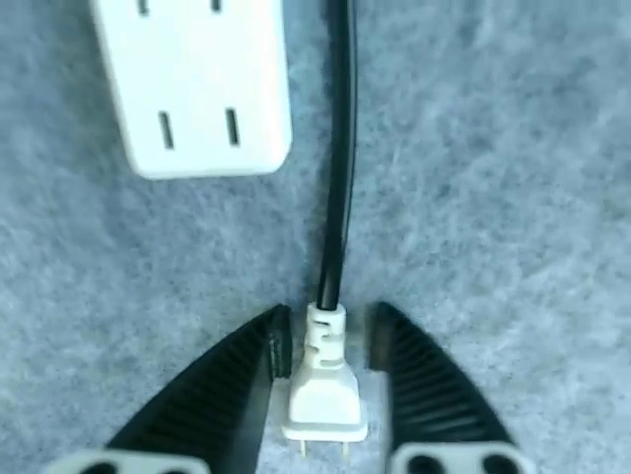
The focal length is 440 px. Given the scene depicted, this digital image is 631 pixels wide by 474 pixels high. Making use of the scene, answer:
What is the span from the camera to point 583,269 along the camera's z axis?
0.342ft

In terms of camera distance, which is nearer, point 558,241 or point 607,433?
point 558,241

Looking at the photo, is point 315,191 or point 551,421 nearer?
point 315,191

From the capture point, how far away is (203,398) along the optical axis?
9.0 cm

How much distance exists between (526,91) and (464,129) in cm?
1.3

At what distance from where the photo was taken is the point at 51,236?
10.9cm

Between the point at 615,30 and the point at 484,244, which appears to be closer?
the point at 615,30

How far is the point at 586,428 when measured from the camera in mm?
126

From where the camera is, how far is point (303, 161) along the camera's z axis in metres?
0.097

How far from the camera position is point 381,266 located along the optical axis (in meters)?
0.107

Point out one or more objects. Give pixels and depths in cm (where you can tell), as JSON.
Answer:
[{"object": "cord", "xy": [339, 148]}, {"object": "white plug", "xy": [321, 391], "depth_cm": 11.8}]

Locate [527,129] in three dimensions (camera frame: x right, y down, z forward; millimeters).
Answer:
(41, -22, 91)

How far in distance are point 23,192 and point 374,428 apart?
0.370 ft

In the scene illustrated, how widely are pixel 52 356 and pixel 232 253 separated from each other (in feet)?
0.219

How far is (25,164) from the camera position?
9.9 centimetres

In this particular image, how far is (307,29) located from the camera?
0.281 ft

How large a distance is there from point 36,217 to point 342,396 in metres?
0.088

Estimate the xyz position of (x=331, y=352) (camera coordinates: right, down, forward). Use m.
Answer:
(0.002, 0.029, 0.115)
